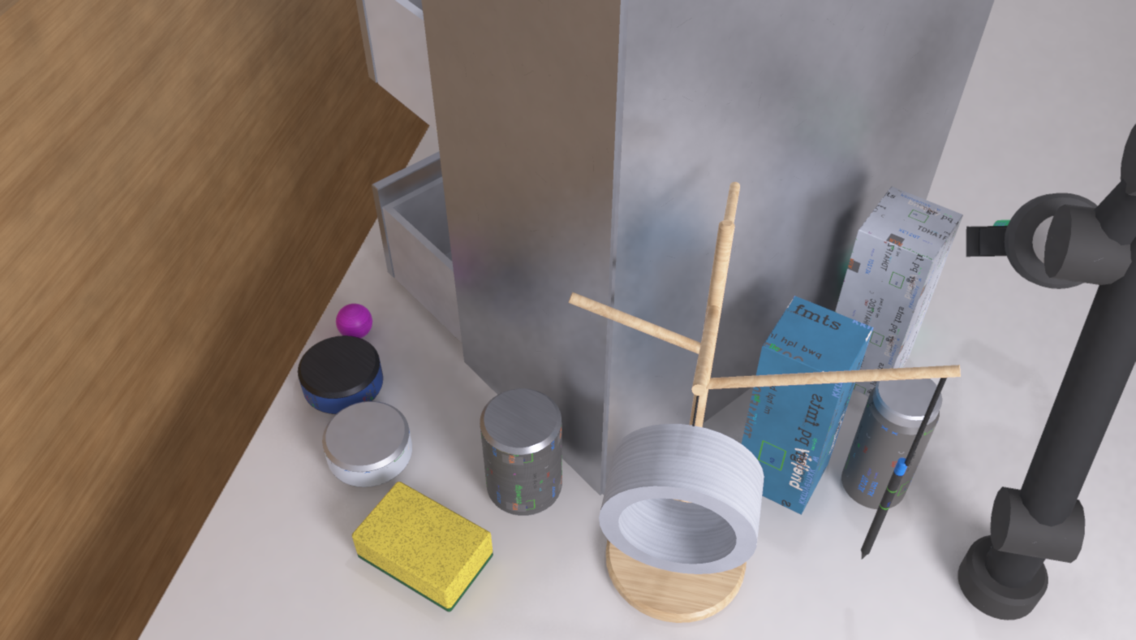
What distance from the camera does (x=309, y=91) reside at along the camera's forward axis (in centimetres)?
137.2

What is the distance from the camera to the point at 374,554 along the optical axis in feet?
2.993

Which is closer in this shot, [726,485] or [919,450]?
[726,485]

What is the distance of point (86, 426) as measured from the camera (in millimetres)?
1027

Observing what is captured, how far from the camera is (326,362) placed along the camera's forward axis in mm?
1057

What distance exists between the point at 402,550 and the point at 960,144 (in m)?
0.921

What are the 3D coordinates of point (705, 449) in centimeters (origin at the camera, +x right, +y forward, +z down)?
(8.6, 63.3, 8.1)

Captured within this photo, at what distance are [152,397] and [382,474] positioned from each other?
32.9 centimetres

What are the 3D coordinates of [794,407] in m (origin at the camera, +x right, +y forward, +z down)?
(0.196, 0.876, 0.075)

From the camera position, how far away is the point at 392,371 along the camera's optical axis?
1.094m

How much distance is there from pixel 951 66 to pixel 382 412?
0.637m

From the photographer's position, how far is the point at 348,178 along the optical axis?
5.093 ft

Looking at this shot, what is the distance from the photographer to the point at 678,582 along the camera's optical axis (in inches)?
35.85

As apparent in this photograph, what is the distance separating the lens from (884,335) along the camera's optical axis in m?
1.001

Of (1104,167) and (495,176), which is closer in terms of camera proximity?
(495,176)

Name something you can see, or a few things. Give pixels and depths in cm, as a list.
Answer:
- can (522,451): 89.3 cm
- sponge (423,545): 90.8 cm

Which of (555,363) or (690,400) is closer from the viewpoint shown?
(555,363)

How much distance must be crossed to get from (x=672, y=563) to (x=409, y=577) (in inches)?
12.37
